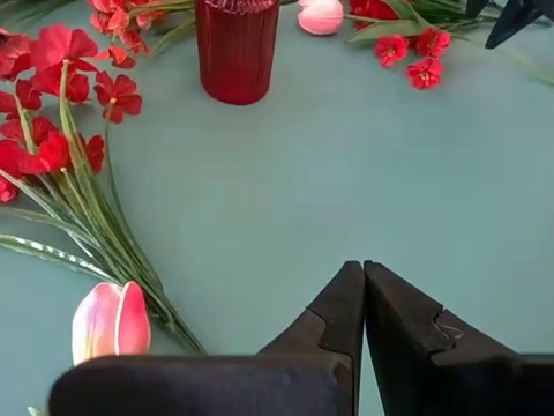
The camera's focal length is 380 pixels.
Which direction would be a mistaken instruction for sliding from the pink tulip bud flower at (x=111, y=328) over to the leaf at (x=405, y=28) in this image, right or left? Left.
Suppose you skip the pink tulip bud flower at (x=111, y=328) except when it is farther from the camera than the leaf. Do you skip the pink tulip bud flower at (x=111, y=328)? Yes.
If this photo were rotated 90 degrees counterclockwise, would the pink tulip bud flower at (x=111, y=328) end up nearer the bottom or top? Bottom.
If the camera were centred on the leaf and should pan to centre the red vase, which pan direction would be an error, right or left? Right.
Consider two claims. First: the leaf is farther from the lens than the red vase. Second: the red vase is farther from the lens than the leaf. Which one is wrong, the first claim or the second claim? The second claim.
